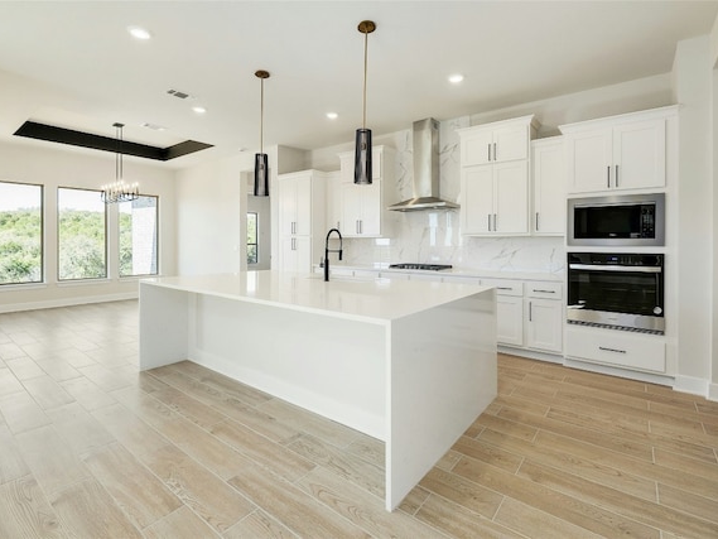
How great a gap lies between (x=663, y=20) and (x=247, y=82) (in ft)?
11.3

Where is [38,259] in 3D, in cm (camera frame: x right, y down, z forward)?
(-563, -18, 677)

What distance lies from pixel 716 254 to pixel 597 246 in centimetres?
79

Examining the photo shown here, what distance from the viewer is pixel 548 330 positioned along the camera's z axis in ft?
12.4

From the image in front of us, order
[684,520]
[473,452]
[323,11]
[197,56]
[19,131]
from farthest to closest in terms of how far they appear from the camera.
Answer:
[19,131] → [197,56] → [323,11] → [473,452] → [684,520]

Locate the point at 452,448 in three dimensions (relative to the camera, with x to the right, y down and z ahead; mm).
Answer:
(534, 1024, 2200)

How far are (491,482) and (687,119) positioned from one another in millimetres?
3167

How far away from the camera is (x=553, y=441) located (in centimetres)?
229

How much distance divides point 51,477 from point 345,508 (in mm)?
1470

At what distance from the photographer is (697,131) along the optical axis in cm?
300

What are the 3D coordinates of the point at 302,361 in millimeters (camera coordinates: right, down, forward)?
(-408, 661, 2764)

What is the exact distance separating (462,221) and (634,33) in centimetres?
216

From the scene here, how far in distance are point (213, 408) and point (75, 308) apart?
5644 millimetres

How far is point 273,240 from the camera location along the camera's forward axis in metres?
6.44

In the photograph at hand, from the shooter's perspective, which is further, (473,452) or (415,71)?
(415,71)

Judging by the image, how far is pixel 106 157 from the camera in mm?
7296

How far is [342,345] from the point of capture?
8.23 feet

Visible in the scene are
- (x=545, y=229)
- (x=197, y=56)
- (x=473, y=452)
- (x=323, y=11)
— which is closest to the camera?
(x=473, y=452)

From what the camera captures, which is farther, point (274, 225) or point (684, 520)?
point (274, 225)

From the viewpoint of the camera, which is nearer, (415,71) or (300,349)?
(300,349)

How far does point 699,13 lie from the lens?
2.65 m

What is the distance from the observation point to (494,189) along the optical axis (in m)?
4.20

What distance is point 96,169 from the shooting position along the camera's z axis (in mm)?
7324
